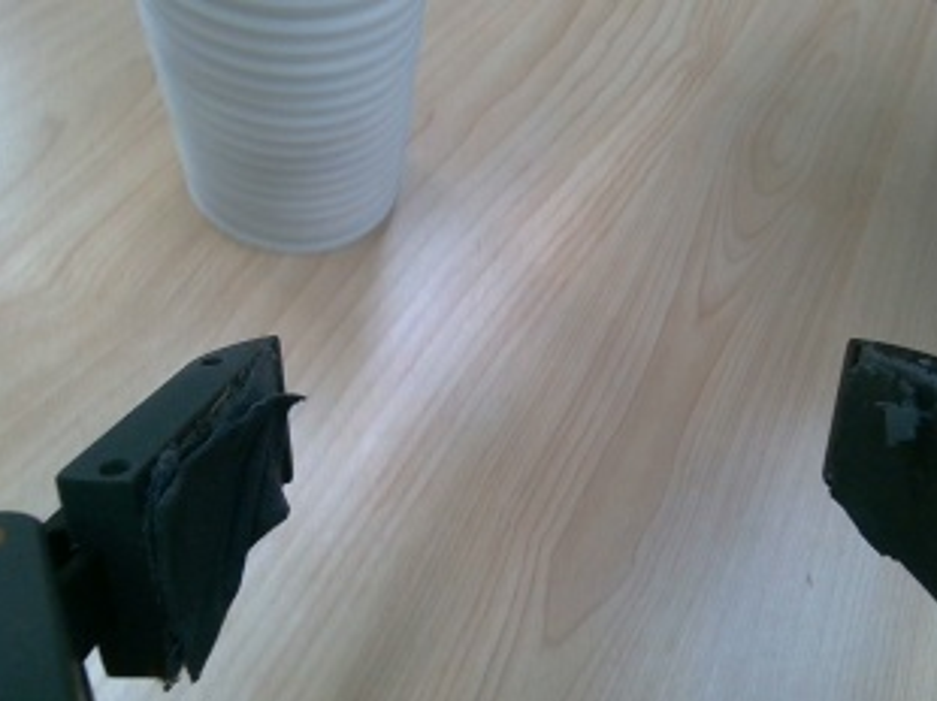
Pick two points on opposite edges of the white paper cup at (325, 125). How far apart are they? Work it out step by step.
Actual size: about 6.5 cm
Edges: (173, 125), (409, 125)
Apparent size = 409 - 173 = 236 px
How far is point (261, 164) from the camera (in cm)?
17.9
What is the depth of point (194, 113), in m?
0.171
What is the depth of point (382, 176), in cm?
20.3
